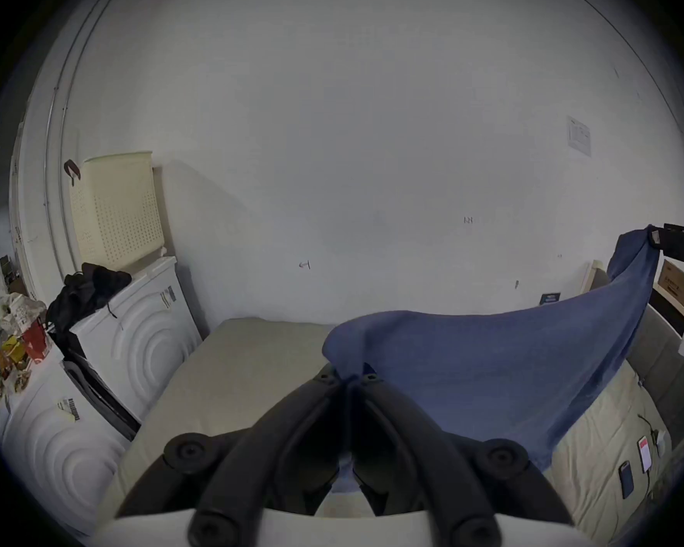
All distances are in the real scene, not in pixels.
Question: how far away is point [224, 352] from point [465, 296]
Answer: roughly 1044 mm

Question: Looking at this photo, what's the depth of point [224, 352]?
Answer: roughly 756 mm

Question: Relative to the camera, is point [240, 392] farther off than point [277, 237]? Yes or no?
Answer: no

